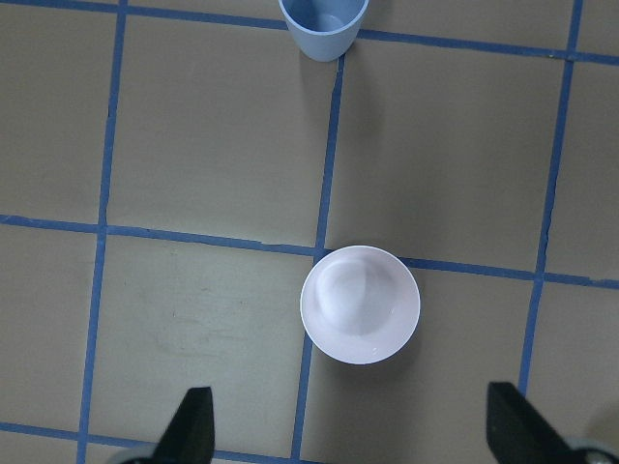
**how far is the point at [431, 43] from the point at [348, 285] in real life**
10.8 in

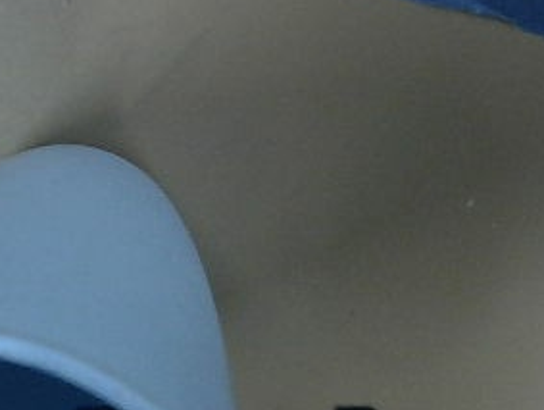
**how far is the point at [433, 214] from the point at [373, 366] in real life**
1.7 in

